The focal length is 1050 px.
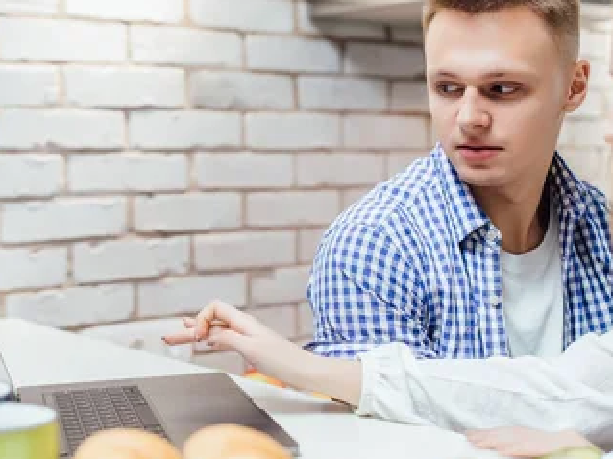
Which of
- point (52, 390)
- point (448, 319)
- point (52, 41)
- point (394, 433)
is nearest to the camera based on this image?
point (394, 433)

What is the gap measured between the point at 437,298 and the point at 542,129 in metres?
0.34

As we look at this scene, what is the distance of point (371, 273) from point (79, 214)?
0.84m

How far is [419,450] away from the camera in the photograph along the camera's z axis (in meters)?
1.12

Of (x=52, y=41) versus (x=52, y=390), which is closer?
(x=52, y=390)

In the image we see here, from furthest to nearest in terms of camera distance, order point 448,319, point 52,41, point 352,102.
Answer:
point 352,102, point 52,41, point 448,319

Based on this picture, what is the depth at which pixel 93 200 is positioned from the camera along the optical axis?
7.53 feet

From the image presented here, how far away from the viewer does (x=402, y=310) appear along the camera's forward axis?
66.9 inches

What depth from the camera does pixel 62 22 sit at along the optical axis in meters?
2.23

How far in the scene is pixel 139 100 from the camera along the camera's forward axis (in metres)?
2.35

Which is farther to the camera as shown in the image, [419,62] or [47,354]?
[419,62]

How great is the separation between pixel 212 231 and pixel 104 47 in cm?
49

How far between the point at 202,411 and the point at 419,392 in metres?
0.27

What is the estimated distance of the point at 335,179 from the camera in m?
2.70

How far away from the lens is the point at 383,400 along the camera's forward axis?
1290 mm

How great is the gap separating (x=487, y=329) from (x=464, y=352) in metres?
0.05

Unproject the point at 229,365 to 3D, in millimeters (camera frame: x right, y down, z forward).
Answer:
(-188, 334, 2563)

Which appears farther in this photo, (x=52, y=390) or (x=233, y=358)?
(x=233, y=358)

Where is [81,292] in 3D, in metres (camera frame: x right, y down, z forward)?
(-0.49, 0.14, 2.29)

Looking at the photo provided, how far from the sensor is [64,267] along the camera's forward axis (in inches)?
89.3

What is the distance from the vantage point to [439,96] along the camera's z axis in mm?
1770

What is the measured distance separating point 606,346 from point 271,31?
1.45 m

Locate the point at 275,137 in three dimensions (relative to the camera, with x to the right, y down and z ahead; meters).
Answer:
(-0.08, -0.23, 2.58)
